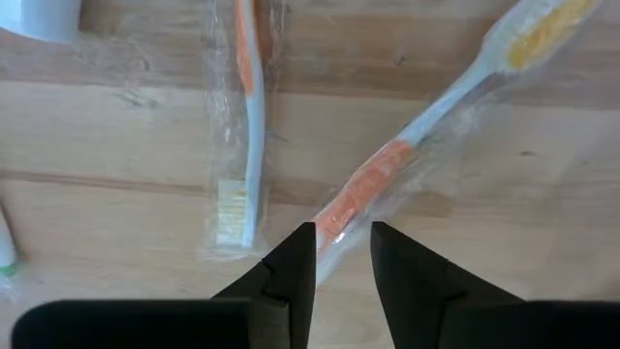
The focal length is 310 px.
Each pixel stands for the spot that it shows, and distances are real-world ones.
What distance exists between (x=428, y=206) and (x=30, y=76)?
16.8cm

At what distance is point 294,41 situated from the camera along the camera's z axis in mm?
105

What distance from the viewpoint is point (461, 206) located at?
0.128 meters

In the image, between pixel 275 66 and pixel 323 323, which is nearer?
pixel 275 66

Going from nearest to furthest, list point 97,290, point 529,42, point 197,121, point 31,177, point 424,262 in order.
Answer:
point 424,262, point 529,42, point 197,121, point 31,177, point 97,290

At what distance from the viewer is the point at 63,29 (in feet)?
0.349

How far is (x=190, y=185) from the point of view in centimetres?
13.8

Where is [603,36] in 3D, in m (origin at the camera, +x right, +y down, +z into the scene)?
(0.089, -0.043, 0.095)

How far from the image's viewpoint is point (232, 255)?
155mm

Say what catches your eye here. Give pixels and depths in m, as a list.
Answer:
- wrapped orange-and-white toothbrush (426, 126): 0.112 m
- handle (363, 189): 0.127 m

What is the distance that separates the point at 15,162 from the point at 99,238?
50 mm

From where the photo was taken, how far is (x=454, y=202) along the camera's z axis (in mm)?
128

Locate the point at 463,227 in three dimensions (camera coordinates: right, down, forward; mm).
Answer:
(64, 21, 133)

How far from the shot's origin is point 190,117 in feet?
0.403

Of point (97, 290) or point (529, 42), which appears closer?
point (529, 42)

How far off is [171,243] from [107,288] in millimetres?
61

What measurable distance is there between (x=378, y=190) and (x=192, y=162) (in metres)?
0.079

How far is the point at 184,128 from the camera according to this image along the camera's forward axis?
0.125m
